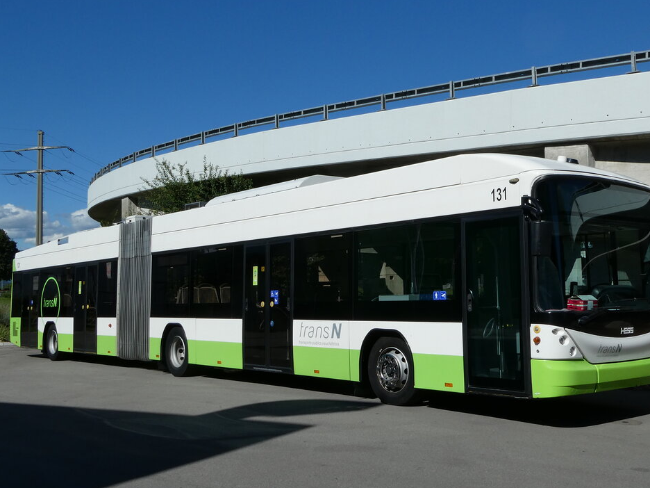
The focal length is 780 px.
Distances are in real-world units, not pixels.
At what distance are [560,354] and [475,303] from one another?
1.30 meters

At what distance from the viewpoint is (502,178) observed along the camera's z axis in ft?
29.3

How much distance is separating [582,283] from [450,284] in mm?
1649

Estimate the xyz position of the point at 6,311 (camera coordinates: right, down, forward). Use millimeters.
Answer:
(-12624, 2656, 31383)

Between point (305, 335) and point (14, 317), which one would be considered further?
point (14, 317)

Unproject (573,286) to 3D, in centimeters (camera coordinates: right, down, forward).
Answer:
(272, 46, 847)

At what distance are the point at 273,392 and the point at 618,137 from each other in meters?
10.1

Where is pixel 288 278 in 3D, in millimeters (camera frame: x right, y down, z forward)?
(-575, 543, 12378)

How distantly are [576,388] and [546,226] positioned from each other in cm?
173

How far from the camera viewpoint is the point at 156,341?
15.8 metres

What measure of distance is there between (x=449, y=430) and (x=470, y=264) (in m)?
1.97

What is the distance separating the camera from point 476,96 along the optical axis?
61.9ft

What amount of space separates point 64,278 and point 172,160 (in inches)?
354

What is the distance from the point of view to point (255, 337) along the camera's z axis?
1300 cm

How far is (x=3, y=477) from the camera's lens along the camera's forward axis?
6676 mm

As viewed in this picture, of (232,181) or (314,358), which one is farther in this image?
(232,181)

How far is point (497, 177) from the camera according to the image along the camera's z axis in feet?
29.5

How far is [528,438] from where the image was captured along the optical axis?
8.07 m

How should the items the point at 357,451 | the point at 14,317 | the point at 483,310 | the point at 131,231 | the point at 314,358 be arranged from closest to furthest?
the point at 357,451 → the point at 483,310 → the point at 314,358 → the point at 131,231 → the point at 14,317

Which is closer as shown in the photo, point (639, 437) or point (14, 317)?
point (639, 437)

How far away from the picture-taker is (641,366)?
8959 millimetres

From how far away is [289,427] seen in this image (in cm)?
885

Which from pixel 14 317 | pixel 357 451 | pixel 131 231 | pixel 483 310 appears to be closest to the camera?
pixel 357 451
